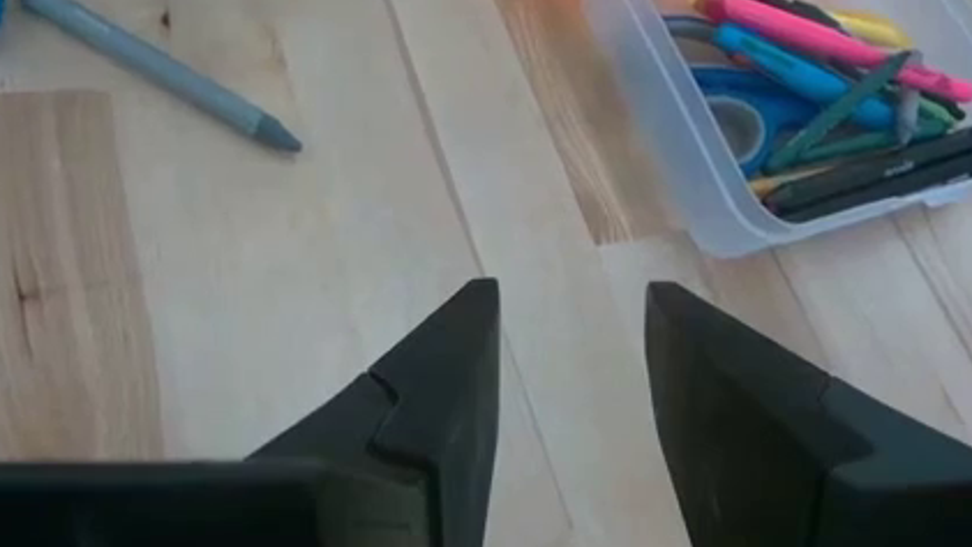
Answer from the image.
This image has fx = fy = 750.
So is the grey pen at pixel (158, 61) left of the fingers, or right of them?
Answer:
Left.
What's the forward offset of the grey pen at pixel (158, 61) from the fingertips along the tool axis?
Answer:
Approx. 5 in.
